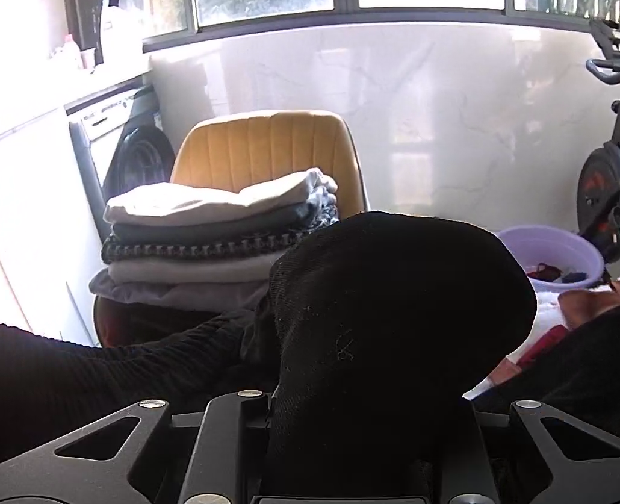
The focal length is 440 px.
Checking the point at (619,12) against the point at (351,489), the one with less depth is the point at (351,489).
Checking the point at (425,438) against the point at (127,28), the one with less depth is the point at (425,438).
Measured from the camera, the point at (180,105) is 2.1 meters away.
